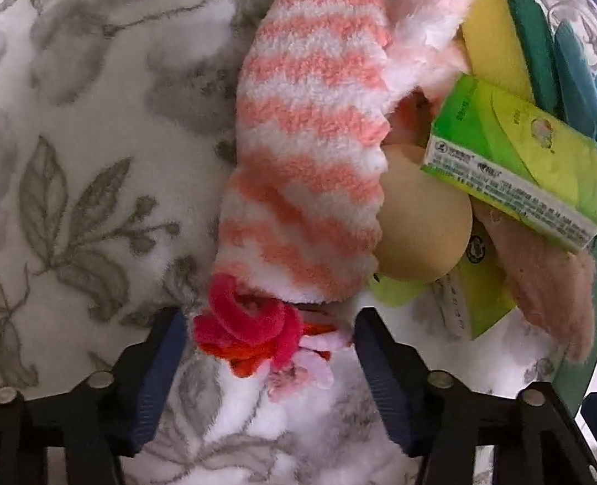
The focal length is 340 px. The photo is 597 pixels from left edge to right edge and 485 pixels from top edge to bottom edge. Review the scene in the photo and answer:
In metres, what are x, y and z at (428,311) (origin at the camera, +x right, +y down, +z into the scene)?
(0.058, 0.031, 0.142)

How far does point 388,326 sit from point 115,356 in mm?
112

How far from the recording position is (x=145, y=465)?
0.369 feet

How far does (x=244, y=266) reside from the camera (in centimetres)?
10.4

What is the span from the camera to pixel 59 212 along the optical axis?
11.0cm

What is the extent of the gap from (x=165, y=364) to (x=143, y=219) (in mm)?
57

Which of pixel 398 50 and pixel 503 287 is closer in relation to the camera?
pixel 398 50

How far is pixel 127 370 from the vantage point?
0.247 ft

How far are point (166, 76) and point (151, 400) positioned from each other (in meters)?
0.120

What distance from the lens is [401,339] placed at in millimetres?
139

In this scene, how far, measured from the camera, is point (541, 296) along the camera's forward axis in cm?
8.9

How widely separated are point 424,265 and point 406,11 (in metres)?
0.086

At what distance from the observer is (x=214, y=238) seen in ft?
0.404

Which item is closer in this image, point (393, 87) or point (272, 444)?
point (393, 87)

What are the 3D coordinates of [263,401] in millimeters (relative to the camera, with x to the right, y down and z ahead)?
(-13, 64, 125)

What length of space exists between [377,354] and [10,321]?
14.5cm

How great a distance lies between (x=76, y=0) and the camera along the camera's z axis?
0.359 feet

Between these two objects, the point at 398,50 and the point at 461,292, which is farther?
the point at 461,292

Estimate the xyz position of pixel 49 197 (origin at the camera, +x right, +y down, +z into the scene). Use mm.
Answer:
(-99, -17, 109)

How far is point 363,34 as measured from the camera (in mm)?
91

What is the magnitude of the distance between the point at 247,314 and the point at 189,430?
0.066m
